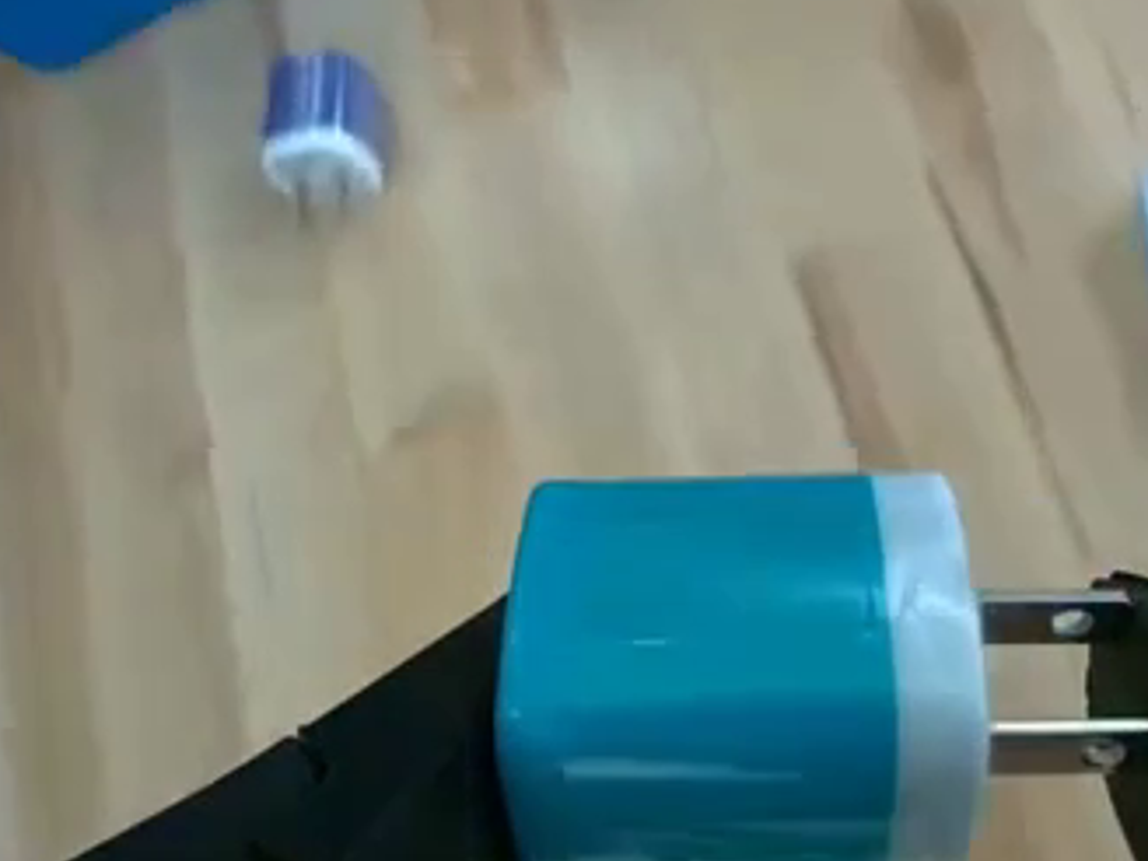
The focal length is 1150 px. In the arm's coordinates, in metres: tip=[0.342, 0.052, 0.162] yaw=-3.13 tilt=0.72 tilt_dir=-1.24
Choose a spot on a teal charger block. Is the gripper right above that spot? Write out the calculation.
Teal charger block: at (743, 677)
Spot straight below the gripper: (850, 649)
Gap right in the image ≈ -0.002 m
Gap up in the image ≈ -0.006 m
Image right, in the arm's axes = (cos(yaw), sin(yaw)) = (cos(-3.13), sin(-3.13)) = (-1.000, -0.012)
Image up, in the arm's axes = (-sin(yaw), cos(yaw)) = (0.012, -1.000)
Move = gap right × image right + gap up × image up = -0.002 × (-1.000, -0.012) + (-0.006) × (0.012, -1.000) = (0.002, 0.006) m
Target = tip + move = (0.342, 0.052) + (0.002, 0.006) = (0.344, 0.058) m
Length of the move = √(0.002² + 0.006²) = 0.006 m
Lined up (within 0.02 m)? 0.006 < 0.02, so yes
